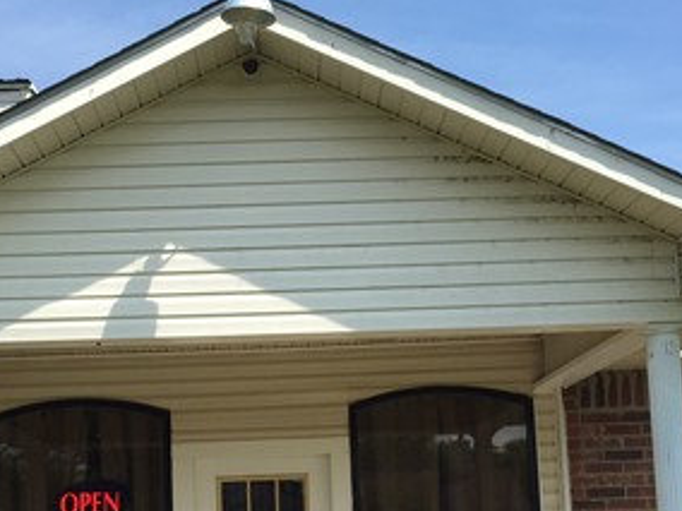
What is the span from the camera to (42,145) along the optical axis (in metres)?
6.15

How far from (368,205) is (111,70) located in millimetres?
1457

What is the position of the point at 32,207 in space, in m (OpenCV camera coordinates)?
(-1.59, -0.25, 6.14)

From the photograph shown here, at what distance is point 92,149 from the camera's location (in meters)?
6.25

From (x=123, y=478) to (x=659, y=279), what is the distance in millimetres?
4010

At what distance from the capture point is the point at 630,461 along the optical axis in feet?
28.3

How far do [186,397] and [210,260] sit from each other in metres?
2.48

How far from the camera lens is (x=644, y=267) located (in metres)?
6.30

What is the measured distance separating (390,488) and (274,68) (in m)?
3.32

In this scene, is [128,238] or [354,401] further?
[354,401]

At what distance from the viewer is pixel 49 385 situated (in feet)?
27.4

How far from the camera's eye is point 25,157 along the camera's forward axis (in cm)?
616

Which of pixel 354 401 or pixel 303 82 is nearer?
pixel 303 82

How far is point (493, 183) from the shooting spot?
634cm

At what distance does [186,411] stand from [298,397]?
80 cm

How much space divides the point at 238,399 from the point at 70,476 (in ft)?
4.34

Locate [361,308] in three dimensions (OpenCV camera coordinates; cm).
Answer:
(10, 27, 610)

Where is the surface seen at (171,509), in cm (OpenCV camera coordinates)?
(-118, 178, 821)

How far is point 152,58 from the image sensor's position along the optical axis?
5998 mm

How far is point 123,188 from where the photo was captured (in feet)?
20.3
